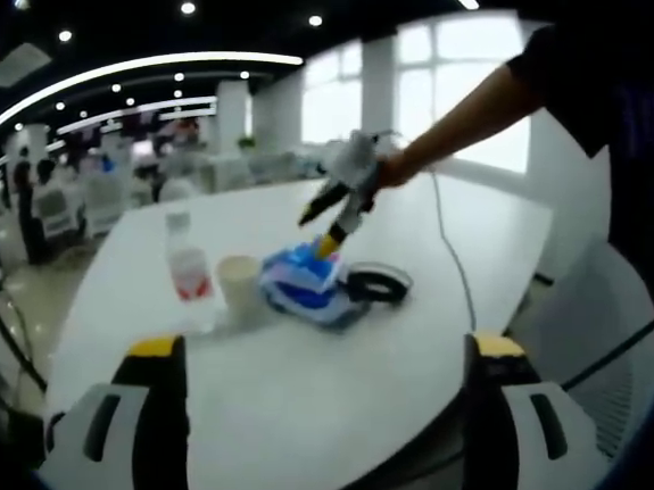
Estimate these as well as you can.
Query: Does pixel (264, 192) fall at a range of less than 20 inches from the camera?
Result: No.
Query: Please tell me the depth of pixel (330, 135) as seen from the camera. Give it in inches. No need to be exact.
Result: About 146 inches.
Query: Quick check: how far is pixel (276, 52) from pixel (350, 213)? Give it in inches. No need to be exact.
Result: About 191 inches.
Query: Let me know the depth of pixel (355, 193). Give it in inches. No need to be exact.
Result: About 14 inches.
